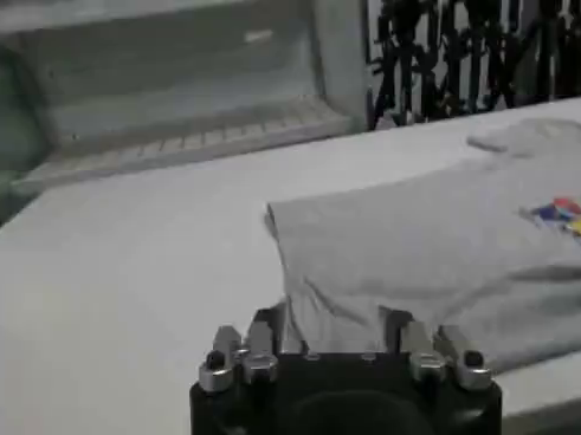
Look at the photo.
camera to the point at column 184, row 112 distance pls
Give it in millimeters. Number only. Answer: 1377
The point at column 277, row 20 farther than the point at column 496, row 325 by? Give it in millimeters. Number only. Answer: 1030
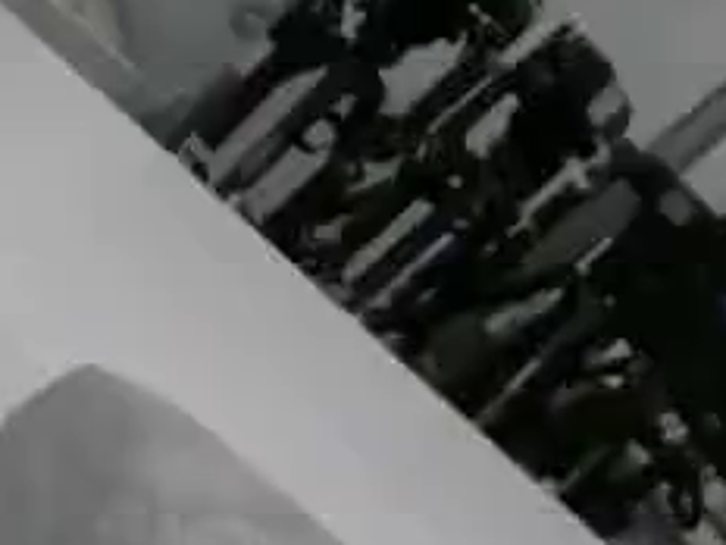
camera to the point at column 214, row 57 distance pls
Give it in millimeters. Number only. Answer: 924
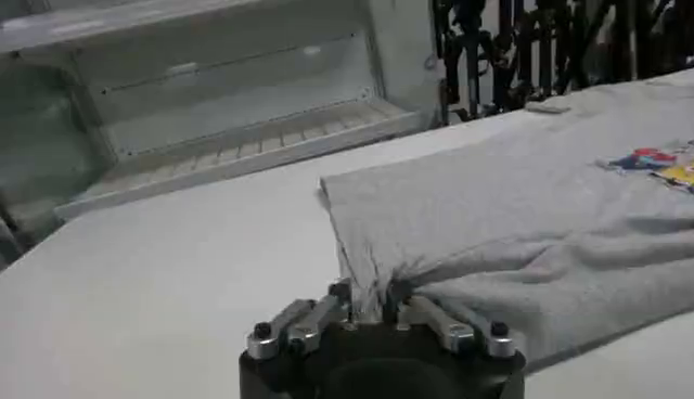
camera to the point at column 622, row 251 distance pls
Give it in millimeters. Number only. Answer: 232
